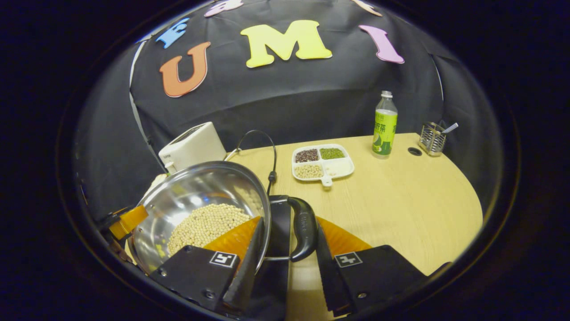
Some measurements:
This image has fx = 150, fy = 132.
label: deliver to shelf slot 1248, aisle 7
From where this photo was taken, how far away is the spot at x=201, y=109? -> About 52.9 centimeters.
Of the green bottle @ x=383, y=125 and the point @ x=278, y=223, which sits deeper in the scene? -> The green bottle.
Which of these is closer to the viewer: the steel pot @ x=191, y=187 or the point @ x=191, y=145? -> The steel pot.
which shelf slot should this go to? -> slot 1248
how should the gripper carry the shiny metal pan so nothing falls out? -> keep it level and move slowly
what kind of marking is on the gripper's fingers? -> small black and white square tags
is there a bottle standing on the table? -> yes, there's a bottle standing toward the back of the table.
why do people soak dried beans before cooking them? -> soaking softens the beans so they cook faster and more evenly.
